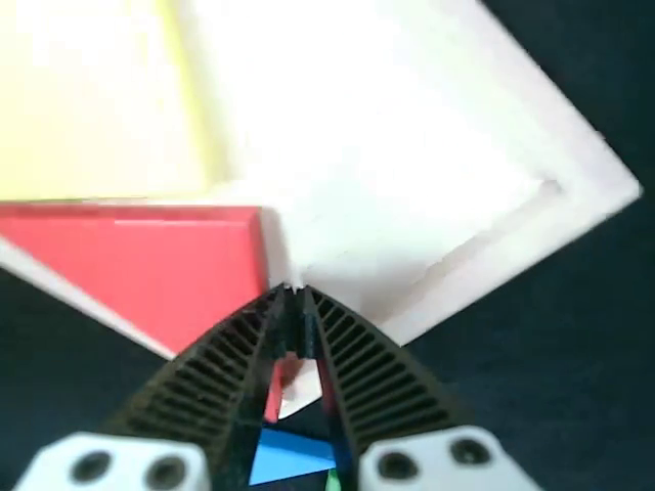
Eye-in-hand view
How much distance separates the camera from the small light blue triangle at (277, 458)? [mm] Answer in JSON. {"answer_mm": 172}
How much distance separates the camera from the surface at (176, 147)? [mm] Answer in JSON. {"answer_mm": 105}
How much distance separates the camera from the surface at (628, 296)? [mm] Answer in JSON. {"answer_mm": 122}
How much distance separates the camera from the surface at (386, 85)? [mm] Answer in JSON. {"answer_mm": 95}
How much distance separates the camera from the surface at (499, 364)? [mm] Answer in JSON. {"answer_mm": 142}
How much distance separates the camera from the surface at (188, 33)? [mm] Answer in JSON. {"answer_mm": 92}
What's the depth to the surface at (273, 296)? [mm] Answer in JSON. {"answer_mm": 123}
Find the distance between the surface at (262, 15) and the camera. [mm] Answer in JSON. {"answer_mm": 90}
